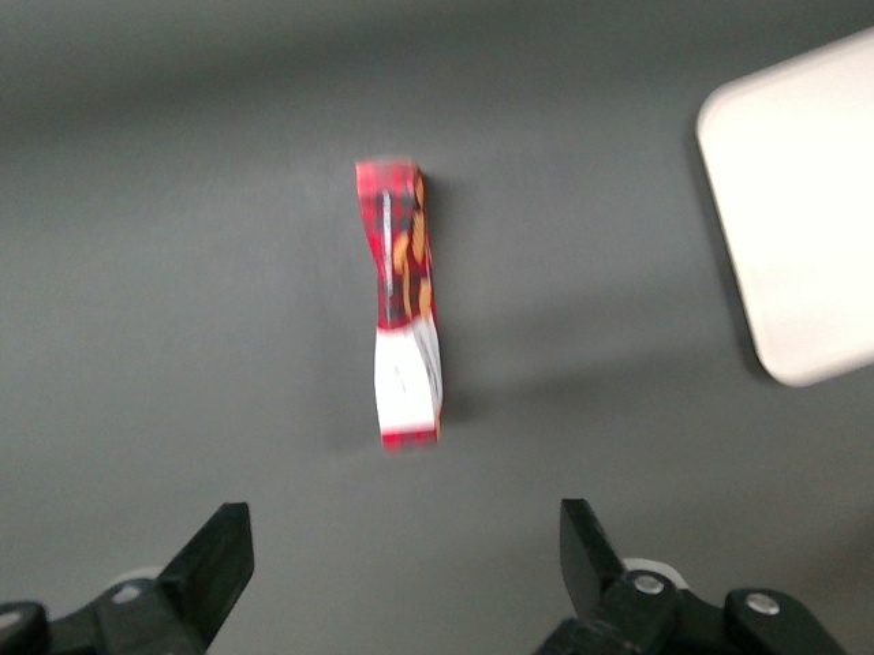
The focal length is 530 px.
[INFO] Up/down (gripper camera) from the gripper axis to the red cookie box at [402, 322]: Up
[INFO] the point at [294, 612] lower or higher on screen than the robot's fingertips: Lower
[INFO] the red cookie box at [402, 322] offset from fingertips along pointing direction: 0.221 m
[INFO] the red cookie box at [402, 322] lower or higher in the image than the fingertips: Higher
